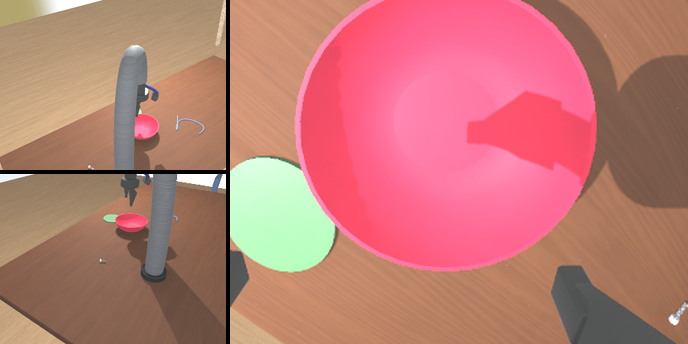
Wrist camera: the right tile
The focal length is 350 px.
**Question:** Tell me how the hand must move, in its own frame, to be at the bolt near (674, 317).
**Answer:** 25.7 centimeters right / 16.0 centimeters down / 12.7 centimeters forward

